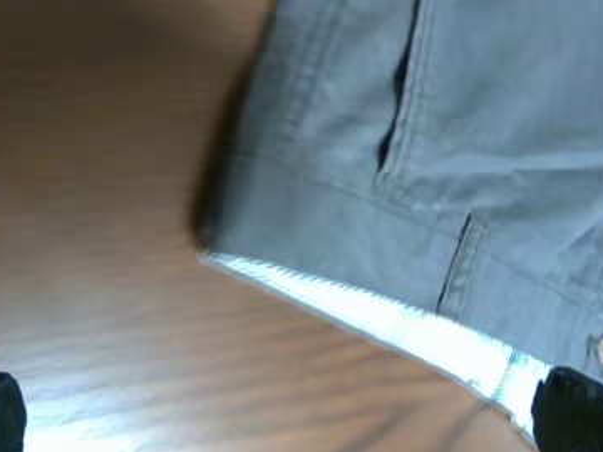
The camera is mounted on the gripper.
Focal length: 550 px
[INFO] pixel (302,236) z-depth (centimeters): 20.9
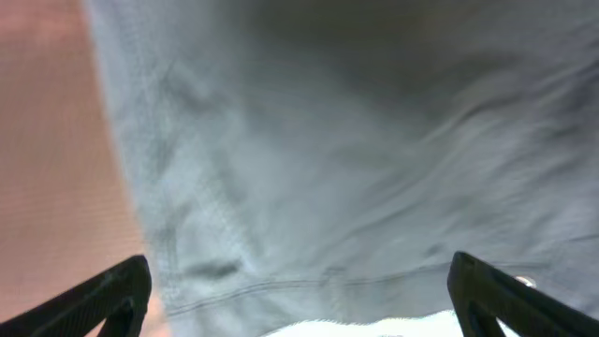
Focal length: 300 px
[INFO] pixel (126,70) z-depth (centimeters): 17.1
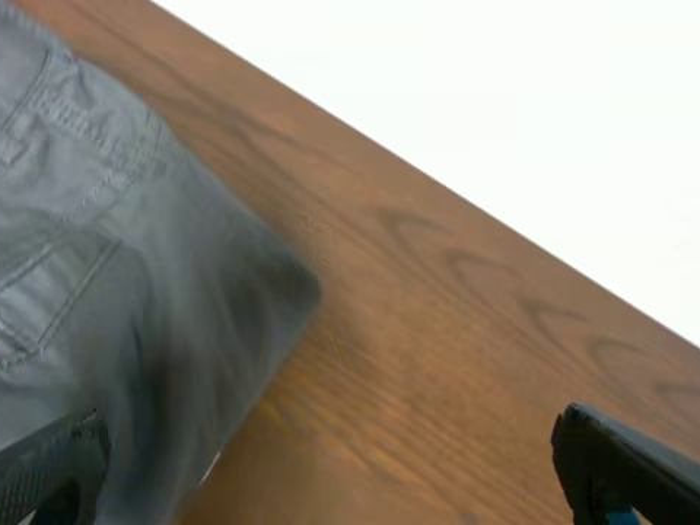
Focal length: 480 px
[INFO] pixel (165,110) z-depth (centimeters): 46.4
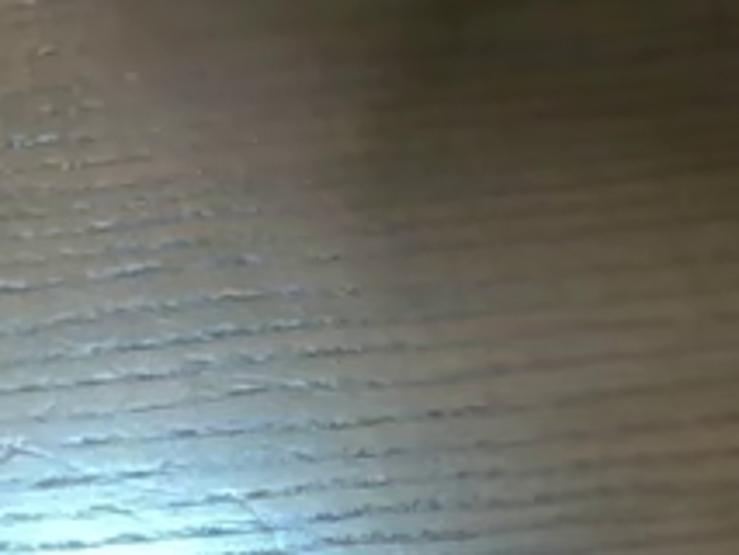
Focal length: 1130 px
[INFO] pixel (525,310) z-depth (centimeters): 18.2
